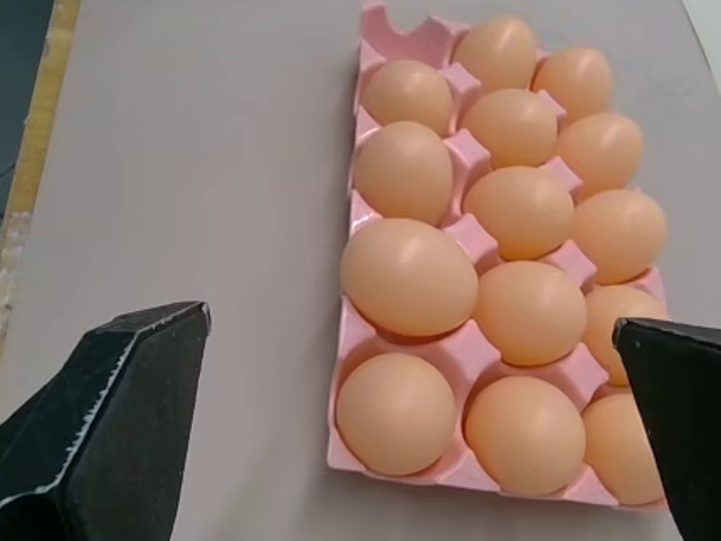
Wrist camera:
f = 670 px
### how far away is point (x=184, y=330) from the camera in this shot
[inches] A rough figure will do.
Depth: 4 inches.

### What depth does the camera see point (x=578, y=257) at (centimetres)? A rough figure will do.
Looks like 27 centimetres.

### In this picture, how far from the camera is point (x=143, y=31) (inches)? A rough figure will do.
Close to 12 inches.

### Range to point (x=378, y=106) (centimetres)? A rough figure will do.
It's 27 centimetres away.

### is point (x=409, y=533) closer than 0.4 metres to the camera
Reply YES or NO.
YES.

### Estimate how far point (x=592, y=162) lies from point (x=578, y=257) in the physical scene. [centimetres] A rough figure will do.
Approximately 6 centimetres.

